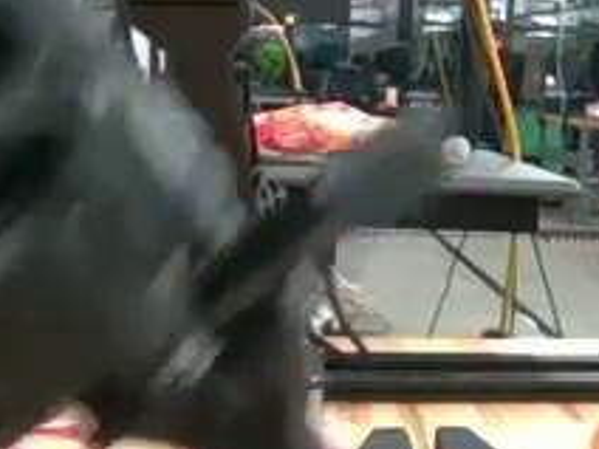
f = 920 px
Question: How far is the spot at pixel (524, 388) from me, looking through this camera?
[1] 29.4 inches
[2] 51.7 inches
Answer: 1

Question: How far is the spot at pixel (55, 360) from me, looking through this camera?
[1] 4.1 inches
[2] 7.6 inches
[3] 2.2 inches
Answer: 2

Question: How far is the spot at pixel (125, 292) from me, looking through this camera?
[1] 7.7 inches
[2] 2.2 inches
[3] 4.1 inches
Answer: 1

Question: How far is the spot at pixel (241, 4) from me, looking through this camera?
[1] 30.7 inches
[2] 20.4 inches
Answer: 2

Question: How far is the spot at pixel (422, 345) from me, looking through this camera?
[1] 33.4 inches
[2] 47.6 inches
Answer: 1

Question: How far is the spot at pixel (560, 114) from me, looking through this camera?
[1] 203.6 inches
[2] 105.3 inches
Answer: 1

